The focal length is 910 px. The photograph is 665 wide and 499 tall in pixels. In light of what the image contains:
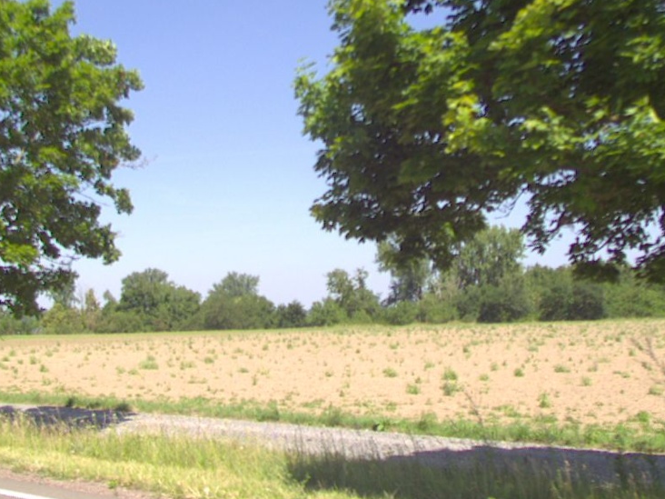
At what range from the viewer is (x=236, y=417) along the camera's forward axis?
2154 cm

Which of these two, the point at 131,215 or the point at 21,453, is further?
the point at 131,215

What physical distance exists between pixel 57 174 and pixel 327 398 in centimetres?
1226

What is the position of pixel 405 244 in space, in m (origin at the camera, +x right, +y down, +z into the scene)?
(0.71, -0.03, 9.13)

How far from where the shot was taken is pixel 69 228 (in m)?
18.3

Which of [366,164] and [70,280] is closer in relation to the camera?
[366,164]

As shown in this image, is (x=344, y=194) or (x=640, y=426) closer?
(x=344, y=194)

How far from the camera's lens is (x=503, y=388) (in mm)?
29978

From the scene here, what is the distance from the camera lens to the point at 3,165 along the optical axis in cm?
1969

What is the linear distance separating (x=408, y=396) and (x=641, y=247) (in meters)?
17.2

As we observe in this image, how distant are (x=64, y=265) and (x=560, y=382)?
64.1 feet

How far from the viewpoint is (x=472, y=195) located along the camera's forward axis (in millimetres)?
9849

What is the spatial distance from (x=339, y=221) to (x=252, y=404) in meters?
16.8

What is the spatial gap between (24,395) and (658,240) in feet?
89.1

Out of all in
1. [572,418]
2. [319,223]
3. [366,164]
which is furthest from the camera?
[572,418]

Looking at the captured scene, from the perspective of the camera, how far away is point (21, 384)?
124 ft

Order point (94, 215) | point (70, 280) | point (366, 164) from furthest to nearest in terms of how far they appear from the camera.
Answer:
1. point (94, 215)
2. point (70, 280)
3. point (366, 164)

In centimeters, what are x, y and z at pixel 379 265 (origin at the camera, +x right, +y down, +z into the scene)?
(44, 17, 899)

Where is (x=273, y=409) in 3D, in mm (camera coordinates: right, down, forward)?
(-1597, 4197, 24218)

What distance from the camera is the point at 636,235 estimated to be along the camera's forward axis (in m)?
10.6

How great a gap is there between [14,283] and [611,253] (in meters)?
11.4

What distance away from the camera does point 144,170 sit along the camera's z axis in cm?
1916

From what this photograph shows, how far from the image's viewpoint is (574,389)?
28917 millimetres
